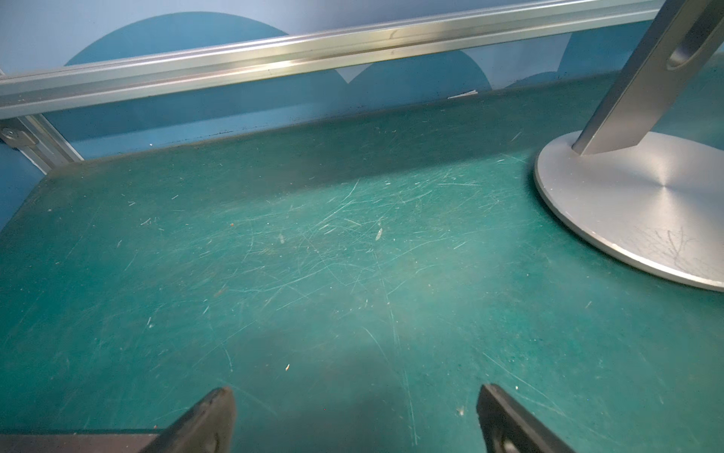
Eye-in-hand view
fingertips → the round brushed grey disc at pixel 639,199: 0.274 meters
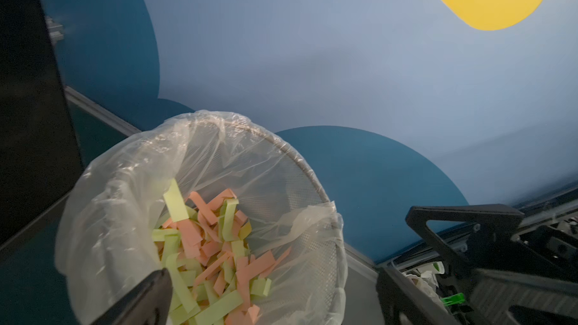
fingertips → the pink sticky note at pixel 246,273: 0.276 meters
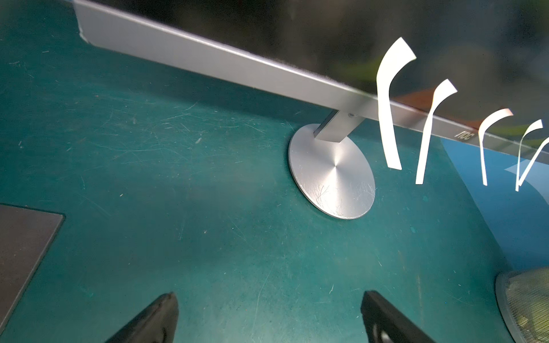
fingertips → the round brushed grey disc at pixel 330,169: 0.290 meters
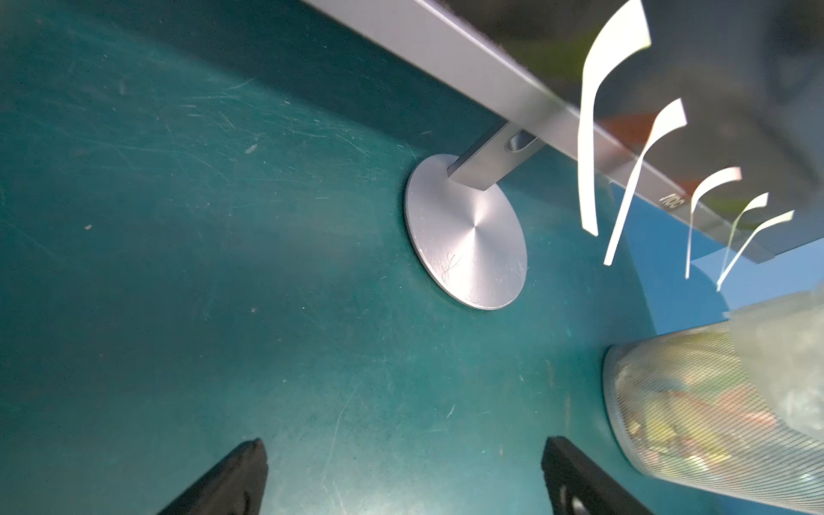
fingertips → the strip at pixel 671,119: 0.176 meters
